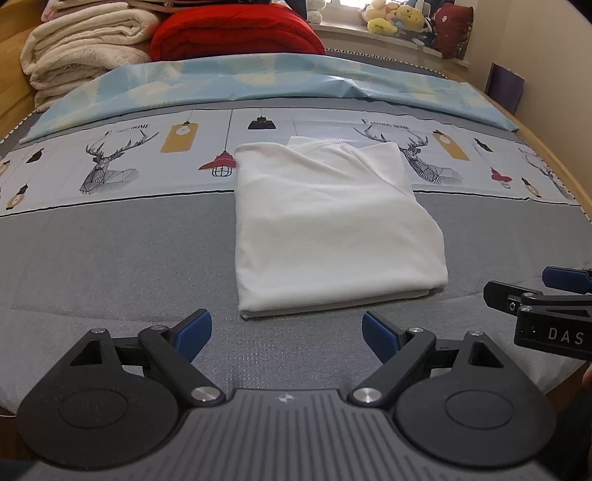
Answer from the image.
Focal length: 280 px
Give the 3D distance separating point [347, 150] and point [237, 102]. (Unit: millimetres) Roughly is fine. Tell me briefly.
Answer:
Somewhere around 394 millimeters.
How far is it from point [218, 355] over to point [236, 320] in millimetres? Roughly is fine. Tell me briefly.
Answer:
roughly 42 millimeters
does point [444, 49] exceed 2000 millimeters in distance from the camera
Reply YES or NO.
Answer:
NO.
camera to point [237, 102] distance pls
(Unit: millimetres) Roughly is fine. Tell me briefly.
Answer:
Roughly 634 millimeters.
